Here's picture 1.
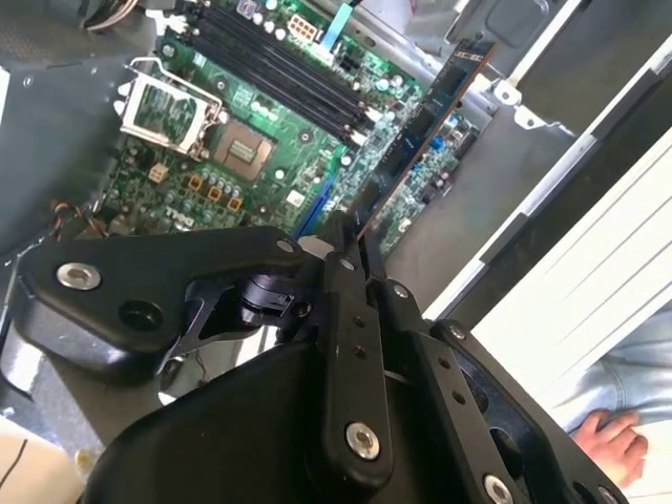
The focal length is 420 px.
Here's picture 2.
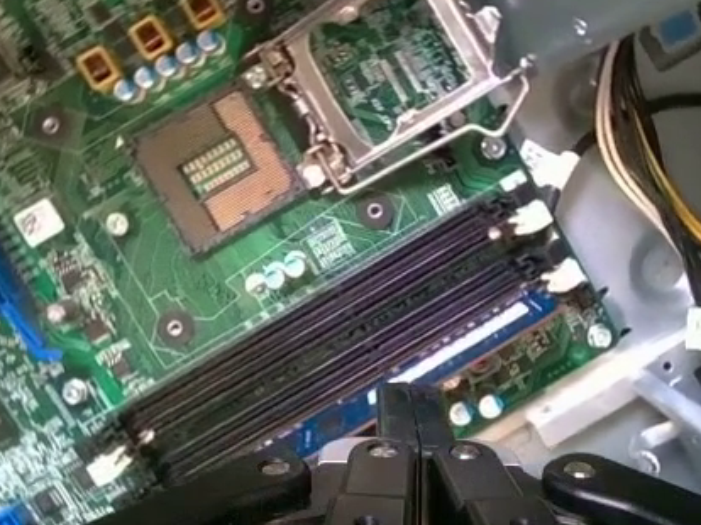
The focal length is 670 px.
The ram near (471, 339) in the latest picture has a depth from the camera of 19.6 cm.
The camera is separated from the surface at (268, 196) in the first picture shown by 36.4 cm.
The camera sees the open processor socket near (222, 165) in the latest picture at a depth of 21.3 cm.
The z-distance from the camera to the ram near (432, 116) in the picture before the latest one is 14.4 cm.
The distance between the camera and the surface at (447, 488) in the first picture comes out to 6.4 cm.
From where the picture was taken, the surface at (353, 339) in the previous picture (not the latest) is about 8.4 cm away.
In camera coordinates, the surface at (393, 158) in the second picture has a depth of 21.3 cm.
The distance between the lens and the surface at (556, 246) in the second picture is 20.2 cm.
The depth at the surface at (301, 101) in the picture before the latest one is 32.1 cm.
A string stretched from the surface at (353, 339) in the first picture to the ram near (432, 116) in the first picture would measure 9.3 cm.
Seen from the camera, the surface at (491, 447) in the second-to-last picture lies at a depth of 7.1 cm.
